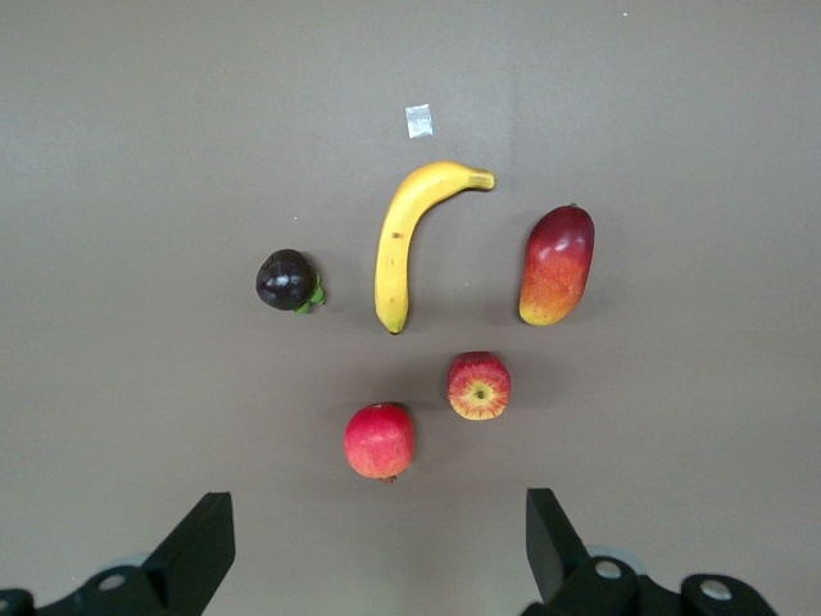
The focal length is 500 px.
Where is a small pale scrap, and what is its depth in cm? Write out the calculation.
Location: (418, 122)
Edges: (416, 105), (421, 137)
Span in pixels = √((421 − 416)² + (137 − 105)²) = 32 px
Physical span ≈ 3.1 cm
Distance = focal length × physical span / span in pixels = 500 × 3.1 / 32 = 48.4 cm
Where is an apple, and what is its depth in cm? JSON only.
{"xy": [477, 385], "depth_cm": 49.3}
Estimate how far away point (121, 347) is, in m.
0.575
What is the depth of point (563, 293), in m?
0.472
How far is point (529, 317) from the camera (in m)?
0.497
